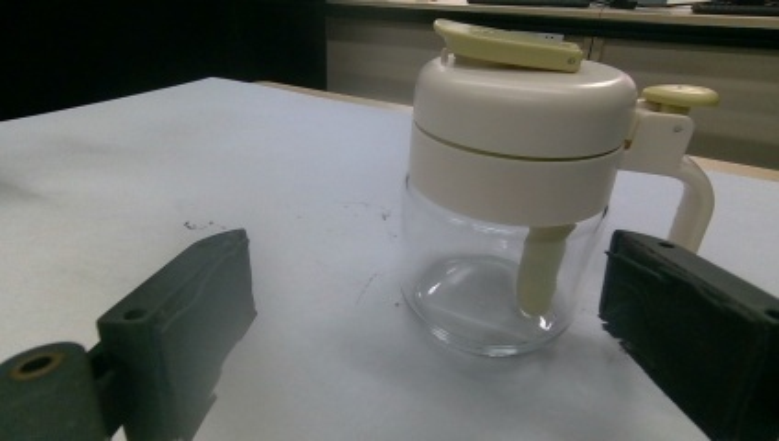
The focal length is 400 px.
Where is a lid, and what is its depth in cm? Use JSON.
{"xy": [498, 107], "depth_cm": 12.4}
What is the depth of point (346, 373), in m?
0.16
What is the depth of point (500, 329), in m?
0.18
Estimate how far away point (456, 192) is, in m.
0.14
